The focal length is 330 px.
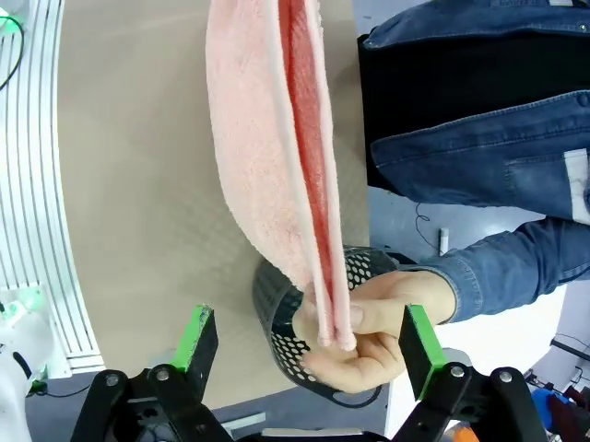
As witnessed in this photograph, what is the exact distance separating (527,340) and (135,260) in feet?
5.126

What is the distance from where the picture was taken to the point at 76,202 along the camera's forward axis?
486 millimetres

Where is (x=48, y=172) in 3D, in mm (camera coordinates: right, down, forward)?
(-530, -117, 566)

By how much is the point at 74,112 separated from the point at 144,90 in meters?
0.132

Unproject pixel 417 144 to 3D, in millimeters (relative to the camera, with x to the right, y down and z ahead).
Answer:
(209, -144, 536)

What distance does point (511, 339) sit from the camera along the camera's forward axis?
111.6 cm

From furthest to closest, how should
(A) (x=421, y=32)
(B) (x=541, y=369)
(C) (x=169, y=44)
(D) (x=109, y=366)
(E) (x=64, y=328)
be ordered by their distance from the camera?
(B) (x=541, y=369)
(E) (x=64, y=328)
(D) (x=109, y=366)
(C) (x=169, y=44)
(A) (x=421, y=32)

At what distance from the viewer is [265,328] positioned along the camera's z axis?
1.646 ft

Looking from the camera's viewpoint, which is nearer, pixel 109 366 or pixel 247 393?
pixel 109 366

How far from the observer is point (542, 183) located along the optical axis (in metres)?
0.366

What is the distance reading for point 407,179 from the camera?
59.8 cm

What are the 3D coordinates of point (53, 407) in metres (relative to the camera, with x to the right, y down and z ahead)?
(-1.494, 1.109, 1.424)

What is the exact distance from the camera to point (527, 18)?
30.1 cm

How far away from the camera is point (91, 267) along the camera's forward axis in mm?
511

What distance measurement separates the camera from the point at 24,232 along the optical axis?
1.834 ft

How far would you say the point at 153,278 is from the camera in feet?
1.836

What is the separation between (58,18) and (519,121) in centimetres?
91.6

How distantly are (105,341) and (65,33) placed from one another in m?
0.580

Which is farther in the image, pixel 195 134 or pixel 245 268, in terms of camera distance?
pixel 245 268

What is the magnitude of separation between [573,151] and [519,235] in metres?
0.153

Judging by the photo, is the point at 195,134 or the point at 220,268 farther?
the point at 220,268

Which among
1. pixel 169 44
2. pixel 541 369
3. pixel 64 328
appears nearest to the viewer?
pixel 169 44

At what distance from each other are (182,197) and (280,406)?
1641 mm
